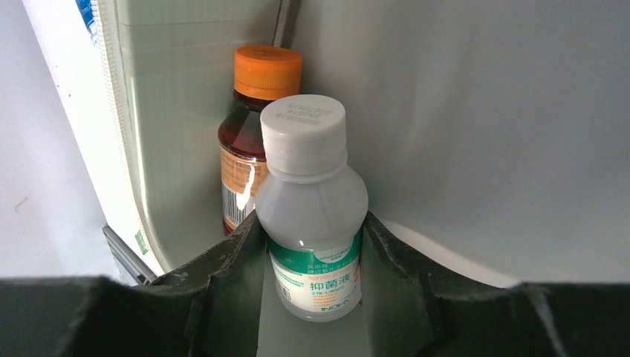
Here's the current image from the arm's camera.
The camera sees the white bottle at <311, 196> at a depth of 11 centimeters.
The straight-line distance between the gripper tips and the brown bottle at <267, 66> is 7 centimeters.
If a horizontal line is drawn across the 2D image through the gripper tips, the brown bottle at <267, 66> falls above it.
